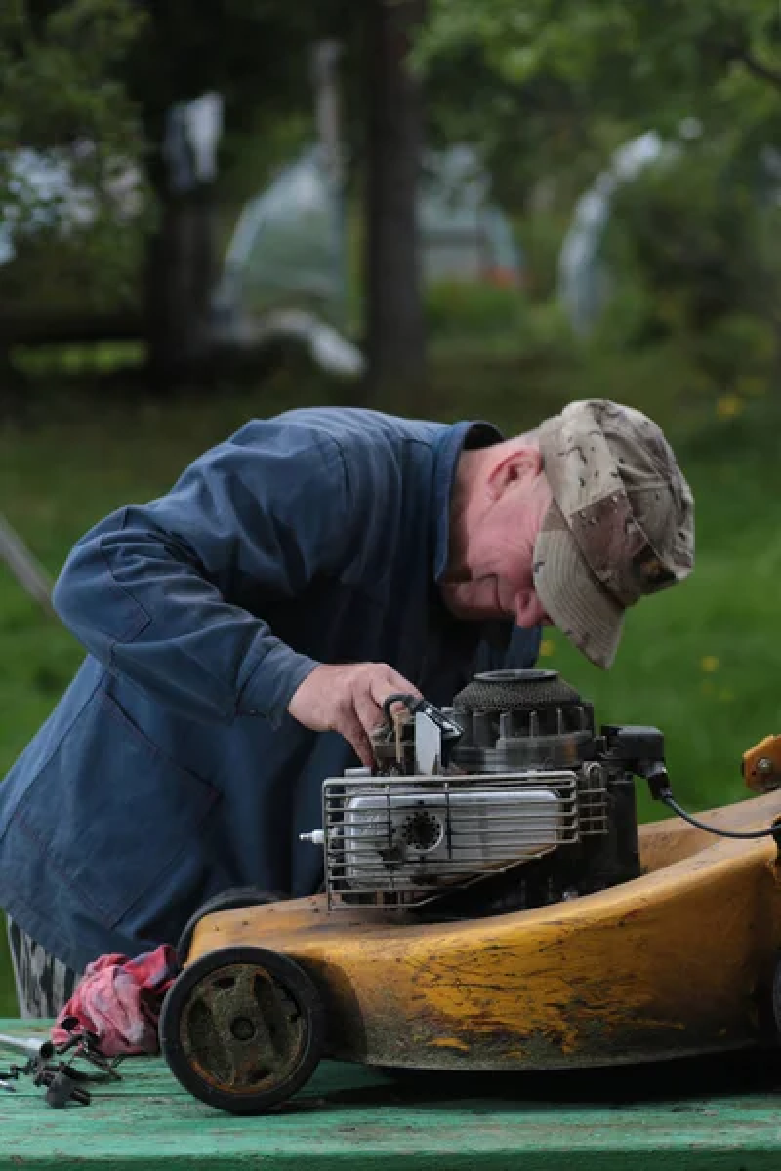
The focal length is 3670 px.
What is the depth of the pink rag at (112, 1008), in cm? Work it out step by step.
Endpoints: (51, 1030), (158, 1030)
True span ~ 15.8 cm
Span in pixels = 158 - 51 = 107 px
Distance from the camera = focal length * true span / span in pixels = 3670 * 15.8 / 107 = 541.9 cm
